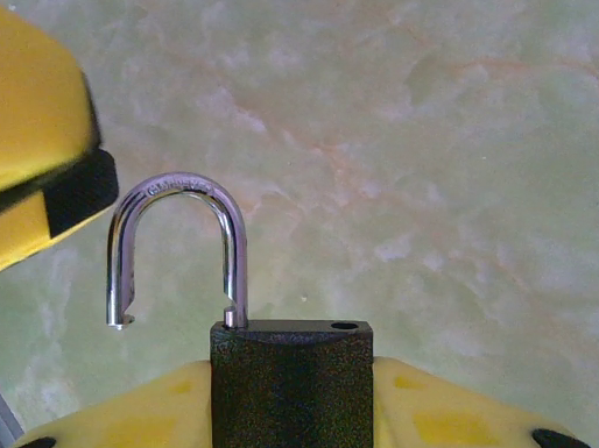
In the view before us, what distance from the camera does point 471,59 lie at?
0.166 meters

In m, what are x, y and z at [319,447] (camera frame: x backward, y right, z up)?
(-0.082, 0.004, -0.040)

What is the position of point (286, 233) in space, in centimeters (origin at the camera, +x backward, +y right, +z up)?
(-18.5, -0.6, -0.4)

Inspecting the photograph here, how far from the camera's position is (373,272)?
16.9 cm

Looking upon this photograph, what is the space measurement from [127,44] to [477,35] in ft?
0.568

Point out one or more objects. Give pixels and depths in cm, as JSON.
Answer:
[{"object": "black padlock", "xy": [290, 388], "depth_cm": 8.3}]

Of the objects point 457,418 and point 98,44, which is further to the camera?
point 98,44

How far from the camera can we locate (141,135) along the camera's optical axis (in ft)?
0.727

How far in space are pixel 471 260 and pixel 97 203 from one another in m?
0.121

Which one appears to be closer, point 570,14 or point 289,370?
point 289,370

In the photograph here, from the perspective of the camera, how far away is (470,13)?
168 mm

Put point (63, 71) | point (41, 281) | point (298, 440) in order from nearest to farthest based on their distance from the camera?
point (63, 71) < point (298, 440) < point (41, 281)

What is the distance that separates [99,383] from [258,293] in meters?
0.093

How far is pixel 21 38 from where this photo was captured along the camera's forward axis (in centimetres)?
5.6

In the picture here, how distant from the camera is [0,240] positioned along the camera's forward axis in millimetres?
113

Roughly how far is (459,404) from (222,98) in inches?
6.68

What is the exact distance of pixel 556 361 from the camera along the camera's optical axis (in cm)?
14.4

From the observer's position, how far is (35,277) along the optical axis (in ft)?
0.776
